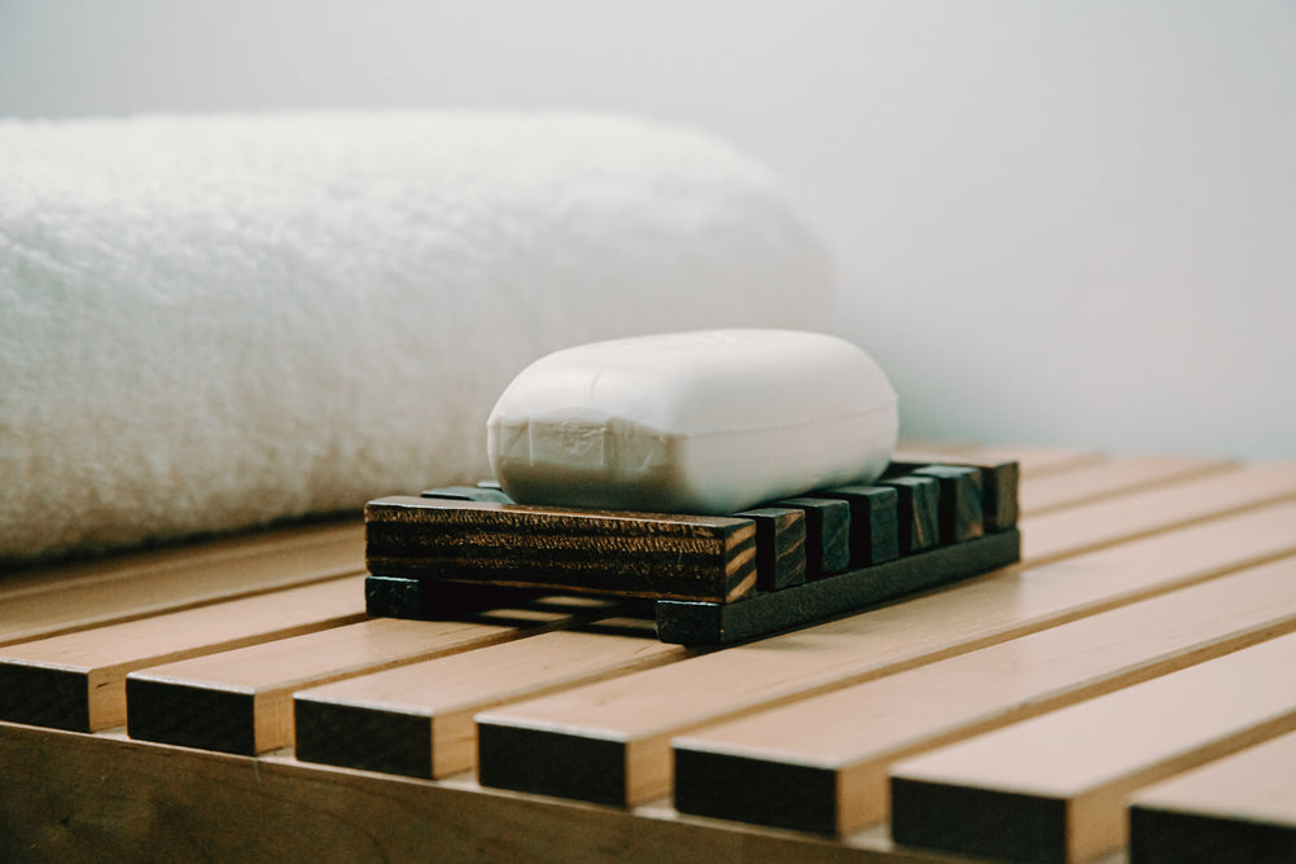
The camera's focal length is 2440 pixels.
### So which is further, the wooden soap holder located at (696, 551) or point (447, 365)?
It's point (447, 365).

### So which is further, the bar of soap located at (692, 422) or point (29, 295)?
It's point (29, 295).

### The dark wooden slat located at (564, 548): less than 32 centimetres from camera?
no

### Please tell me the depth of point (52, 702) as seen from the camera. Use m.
0.452 metres from the camera.

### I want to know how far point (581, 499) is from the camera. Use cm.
Its depth is about 48.3 centimetres.

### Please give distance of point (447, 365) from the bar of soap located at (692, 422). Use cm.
My estimate is 17.9 centimetres.

